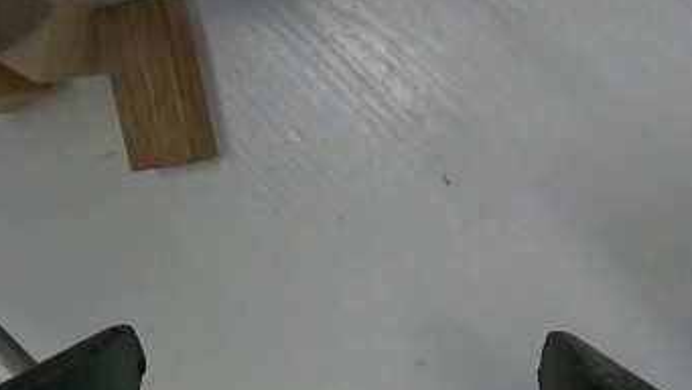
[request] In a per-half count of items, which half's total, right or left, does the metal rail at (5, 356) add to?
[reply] left
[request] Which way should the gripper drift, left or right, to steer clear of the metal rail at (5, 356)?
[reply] right
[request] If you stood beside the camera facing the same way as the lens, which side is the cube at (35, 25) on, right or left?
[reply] left
